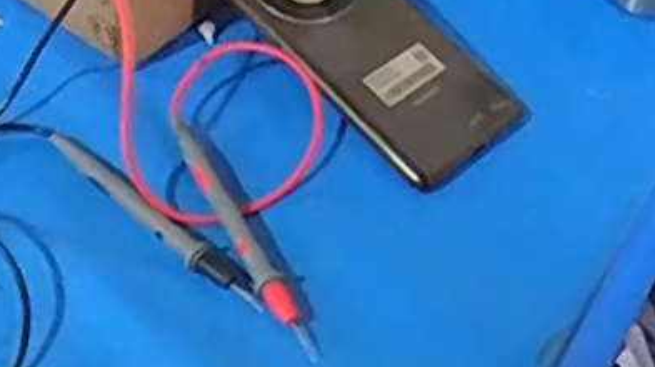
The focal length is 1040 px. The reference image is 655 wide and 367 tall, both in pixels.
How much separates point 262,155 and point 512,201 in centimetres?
12.3

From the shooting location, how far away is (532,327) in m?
0.46

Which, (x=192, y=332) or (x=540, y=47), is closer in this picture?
(x=192, y=332)

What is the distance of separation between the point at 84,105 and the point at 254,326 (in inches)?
6.25

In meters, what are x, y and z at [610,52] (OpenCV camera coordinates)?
(0.151, -0.070, 0.547)

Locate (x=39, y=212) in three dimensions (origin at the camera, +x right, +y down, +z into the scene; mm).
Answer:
(-135, 14, 490)

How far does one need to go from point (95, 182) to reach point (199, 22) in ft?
0.40

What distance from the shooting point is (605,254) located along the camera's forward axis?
19.02 inches

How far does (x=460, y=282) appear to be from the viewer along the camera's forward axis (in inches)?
18.47

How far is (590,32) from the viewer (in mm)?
564

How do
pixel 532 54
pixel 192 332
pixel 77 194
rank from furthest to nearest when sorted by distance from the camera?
pixel 532 54 → pixel 77 194 → pixel 192 332

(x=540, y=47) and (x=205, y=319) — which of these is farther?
(x=540, y=47)

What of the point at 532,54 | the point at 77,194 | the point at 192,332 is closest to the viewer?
the point at 192,332

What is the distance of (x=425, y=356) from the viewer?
0.45 meters

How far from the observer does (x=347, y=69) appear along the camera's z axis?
1.700 ft

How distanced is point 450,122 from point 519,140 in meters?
0.04

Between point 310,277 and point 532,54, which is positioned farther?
point 532,54

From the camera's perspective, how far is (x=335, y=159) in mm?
504

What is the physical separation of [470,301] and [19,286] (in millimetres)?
202

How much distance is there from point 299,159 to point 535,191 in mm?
115

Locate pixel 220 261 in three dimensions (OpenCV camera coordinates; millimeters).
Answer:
(-48, 35, 466)

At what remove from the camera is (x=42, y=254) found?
47.5 centimetres

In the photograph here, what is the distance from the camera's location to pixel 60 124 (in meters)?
0.52
